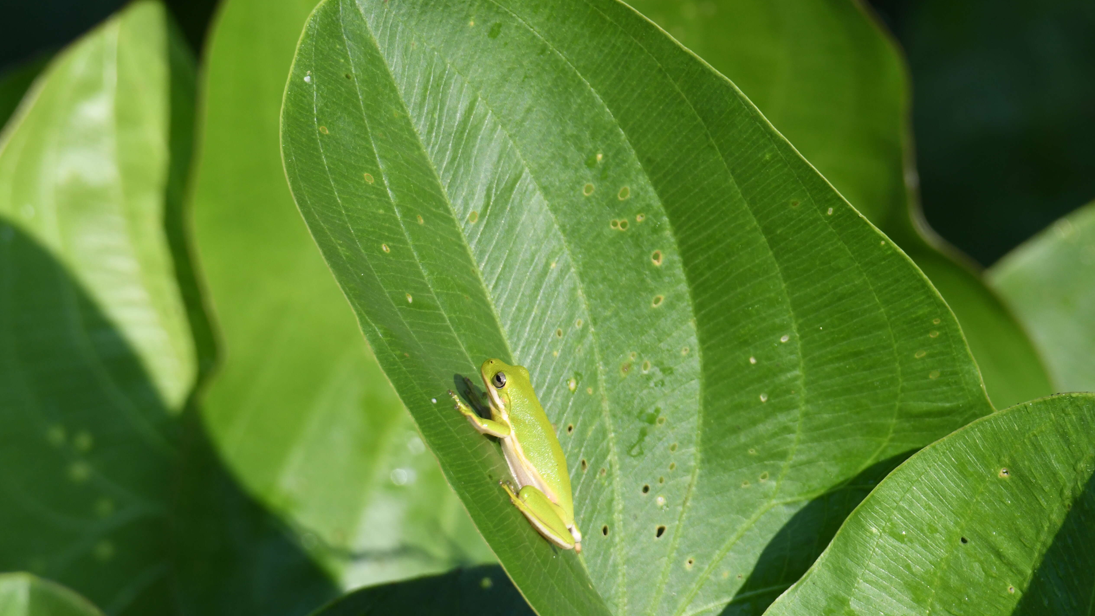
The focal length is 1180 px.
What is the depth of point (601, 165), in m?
0.20
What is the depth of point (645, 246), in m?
0.20
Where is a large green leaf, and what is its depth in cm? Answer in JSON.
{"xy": [612, 293], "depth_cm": 20.4}
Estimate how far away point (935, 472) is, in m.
0.19
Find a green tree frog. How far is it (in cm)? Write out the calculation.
Pixel: (527, 452)
Edges: (489, 358), (570, 548)
Size in pixels = sqrt((570 - 489)**2 + (548 - 358)**2) = 207 px
Actual size ~ 3.5 cm
Depth = focal length * actual size / size in pixels = 1180 * 3.5 / 207 = 20.0 cm
